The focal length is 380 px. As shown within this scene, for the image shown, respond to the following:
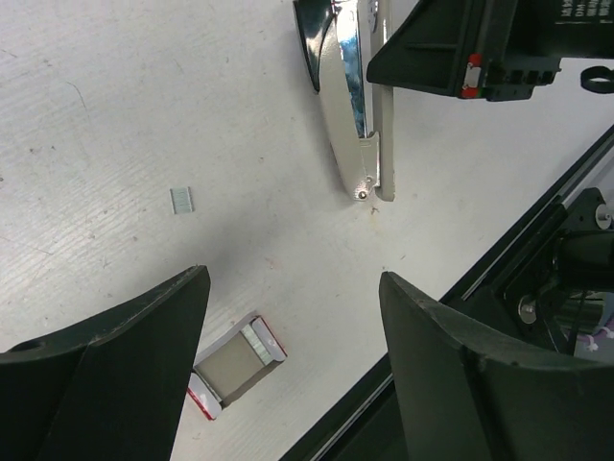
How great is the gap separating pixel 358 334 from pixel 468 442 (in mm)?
247

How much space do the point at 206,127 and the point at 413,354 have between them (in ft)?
0.737

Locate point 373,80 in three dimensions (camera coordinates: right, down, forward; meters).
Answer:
(0.045, -0.101, 0.245)

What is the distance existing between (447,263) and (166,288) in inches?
11.59

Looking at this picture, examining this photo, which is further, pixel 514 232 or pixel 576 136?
pixel 576 136

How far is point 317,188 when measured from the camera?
30.2cm

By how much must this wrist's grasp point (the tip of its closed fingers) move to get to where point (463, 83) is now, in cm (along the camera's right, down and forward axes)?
(8.4, -9.2, 3.6)

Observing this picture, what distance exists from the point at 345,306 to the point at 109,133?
214 mm

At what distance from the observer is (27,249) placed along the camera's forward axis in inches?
8.88

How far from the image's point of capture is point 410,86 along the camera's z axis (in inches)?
8.86

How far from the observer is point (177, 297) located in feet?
0.378

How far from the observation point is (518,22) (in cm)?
16.6

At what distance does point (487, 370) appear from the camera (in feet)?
0.198

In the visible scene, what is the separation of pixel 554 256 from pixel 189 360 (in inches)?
15.79

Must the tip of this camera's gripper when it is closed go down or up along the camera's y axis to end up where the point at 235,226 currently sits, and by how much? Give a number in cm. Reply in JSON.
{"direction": "up", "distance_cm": 2.3}

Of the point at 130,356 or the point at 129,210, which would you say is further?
the point at 129,210

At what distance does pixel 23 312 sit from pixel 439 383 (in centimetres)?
24.5

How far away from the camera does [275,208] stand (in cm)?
28.8

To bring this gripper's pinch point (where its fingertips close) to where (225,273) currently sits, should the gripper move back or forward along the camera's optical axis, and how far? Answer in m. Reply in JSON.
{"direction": "forward", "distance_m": 0.123}

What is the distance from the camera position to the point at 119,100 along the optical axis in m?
0.249

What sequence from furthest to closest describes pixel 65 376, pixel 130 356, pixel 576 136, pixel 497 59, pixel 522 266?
pixel 576 136 → pixel 522 266 → pixel 497 59 → pixel 130 356 → pixel 65 376

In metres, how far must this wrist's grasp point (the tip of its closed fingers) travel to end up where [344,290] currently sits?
0.166

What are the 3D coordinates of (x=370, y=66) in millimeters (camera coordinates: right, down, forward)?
(43, -109, 244)

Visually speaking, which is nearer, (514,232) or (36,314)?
(36,314)

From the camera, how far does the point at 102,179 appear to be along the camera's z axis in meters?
0.243

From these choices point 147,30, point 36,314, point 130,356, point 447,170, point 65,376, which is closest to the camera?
point 65,376

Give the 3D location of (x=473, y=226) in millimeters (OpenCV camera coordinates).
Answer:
(164, -8, 366)
